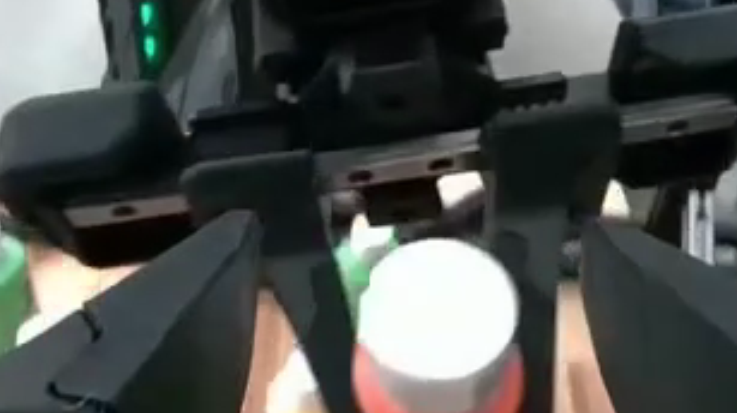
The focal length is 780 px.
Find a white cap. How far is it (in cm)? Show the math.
Location: (438, 301)
Edges: (358, 331), (514, 331)
Apparent size = 514 − 358 = 156 px
True size ≈ 2.8 cm
Distance = focal length × true size / apparent size = 780 × 2.8 / 156 = 14.0 cm
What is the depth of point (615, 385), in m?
0.095
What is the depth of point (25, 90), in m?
2.498
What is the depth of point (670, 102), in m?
0.187
